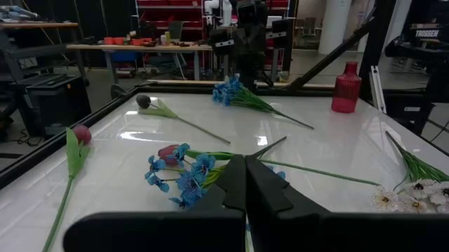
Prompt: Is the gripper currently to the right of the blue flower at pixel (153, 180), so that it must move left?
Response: Yes

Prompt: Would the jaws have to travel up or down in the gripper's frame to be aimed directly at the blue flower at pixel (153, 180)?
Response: Down

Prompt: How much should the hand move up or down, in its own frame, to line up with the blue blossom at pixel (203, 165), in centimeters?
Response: 8.2 centimeters down

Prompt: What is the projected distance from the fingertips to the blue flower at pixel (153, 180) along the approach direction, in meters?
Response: 0.171 meters

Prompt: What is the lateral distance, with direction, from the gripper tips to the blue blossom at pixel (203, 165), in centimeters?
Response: 3.8 centimeters to the left

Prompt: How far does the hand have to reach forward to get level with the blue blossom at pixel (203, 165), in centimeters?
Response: 14.7 centimeters

